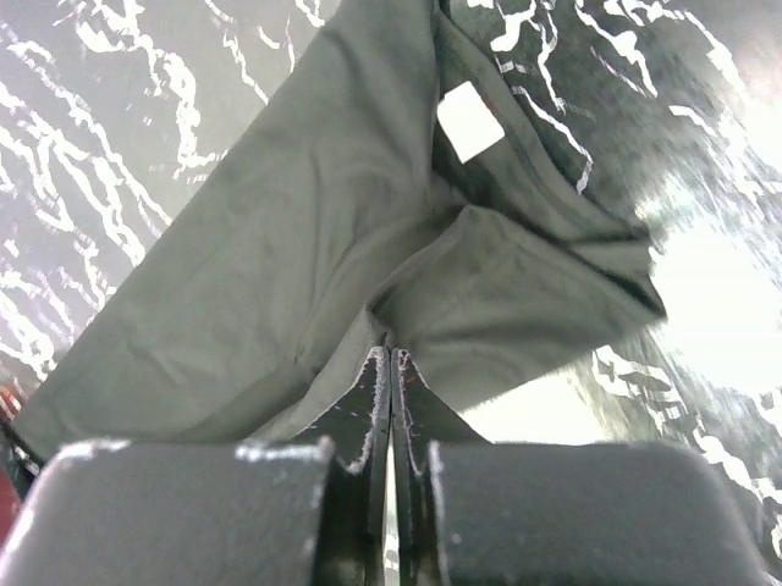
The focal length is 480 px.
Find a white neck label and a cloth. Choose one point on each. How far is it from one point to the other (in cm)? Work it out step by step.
White neck label: pixel (469, 122), depth ≈ 23.9 cm
Cloth: pixel (318, 232), depth ≈ 29.6 cm
Offset across the image ≈ 9.7 cm
Depth offset = 29.6 - 23.9 = 5.7 cm
Distance = √(offset across the image² + depth offset²) = √(9.7² + 5.7²) = 11.3 cm
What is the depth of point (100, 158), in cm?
34.7
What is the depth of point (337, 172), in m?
0.277
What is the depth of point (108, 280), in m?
0.391
